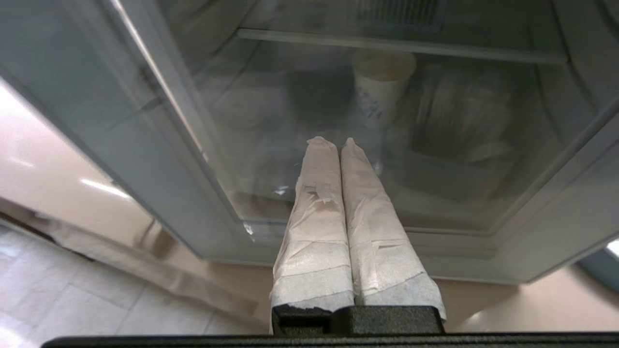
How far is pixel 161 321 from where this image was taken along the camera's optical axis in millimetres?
1234

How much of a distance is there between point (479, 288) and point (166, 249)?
389 mm

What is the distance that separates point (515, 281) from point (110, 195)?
54.4 centimetres

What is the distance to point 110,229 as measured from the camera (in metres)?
0.437

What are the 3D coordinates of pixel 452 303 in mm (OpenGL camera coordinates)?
(159, -144, -347)

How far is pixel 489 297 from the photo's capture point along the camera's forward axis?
13.67 inches

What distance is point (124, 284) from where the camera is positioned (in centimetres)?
132.6

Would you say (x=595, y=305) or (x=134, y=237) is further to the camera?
(x=134, y=237)

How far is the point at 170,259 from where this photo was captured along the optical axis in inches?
16.03

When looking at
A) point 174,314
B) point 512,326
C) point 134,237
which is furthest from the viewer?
point 174,314

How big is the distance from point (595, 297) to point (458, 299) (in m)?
0.145

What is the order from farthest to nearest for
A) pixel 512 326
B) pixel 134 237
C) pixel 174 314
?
pixel 174 314 > pixel 134 237 > pixel 512 326

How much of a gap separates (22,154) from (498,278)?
2.436 ft

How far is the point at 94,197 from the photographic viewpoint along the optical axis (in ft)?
1.546

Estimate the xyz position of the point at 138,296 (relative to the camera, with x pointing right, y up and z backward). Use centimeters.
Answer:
(-71.5, -50.5, -129.5)

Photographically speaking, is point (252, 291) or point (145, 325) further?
point (145, 325)

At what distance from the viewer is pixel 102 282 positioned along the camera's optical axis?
4.415 feet

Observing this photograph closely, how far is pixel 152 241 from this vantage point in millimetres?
400

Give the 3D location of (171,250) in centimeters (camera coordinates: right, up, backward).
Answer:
(-18.4, -9.9, -41.4)

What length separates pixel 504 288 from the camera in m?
0.350

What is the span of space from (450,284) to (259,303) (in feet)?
0.731

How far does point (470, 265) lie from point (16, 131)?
0.775 m

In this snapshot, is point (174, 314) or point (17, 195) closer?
point (17, 195)
